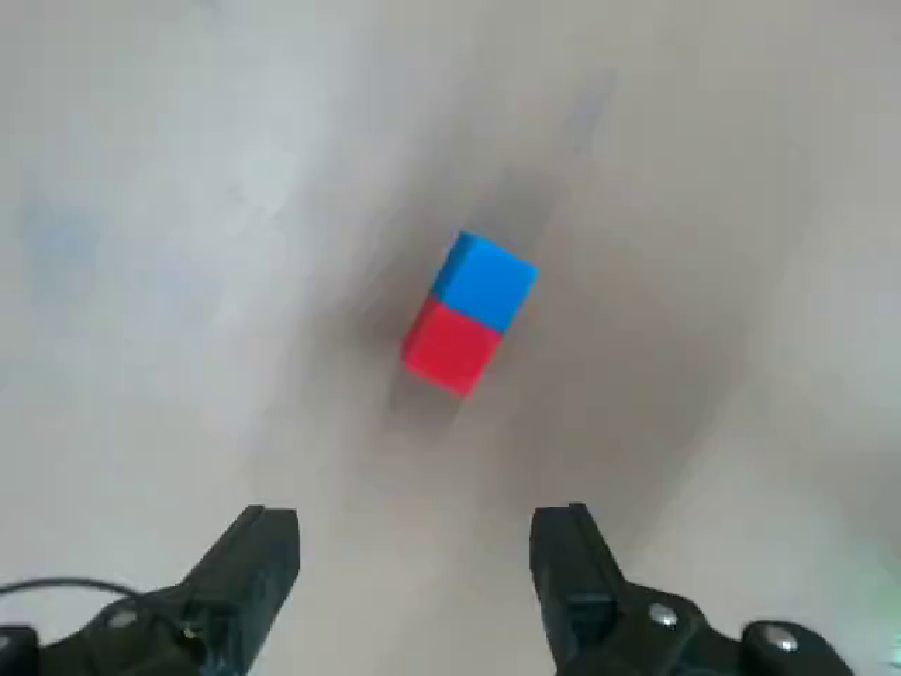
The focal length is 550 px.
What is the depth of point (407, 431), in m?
0.298
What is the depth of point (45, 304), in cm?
24.8
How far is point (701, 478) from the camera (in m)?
0.343
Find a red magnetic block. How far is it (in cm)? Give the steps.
Position in the image: (448, 348)
Endpoints: (431, 379), (465, 316)
Span in the image = √((465 - 431)² + (379 - 316)²) = 72 px
Actual span ≈ 3.4 cm
Distance from the camera = focal length × actual span / span in the image = 550 × 3.4 / 72 = 26.0 cm
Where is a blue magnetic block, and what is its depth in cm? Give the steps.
Position in the image: (483, 280)
Endpoints: (465, 315), (502, 248)
Span in the image = √((502 - 465)² + (315 - 248)²) = 77 px
Actual span ≈ 3.5 cm
Distance from the camera = focal length × actual span / span in the image = 550 × 3.5 / 77 = 25.0 cm
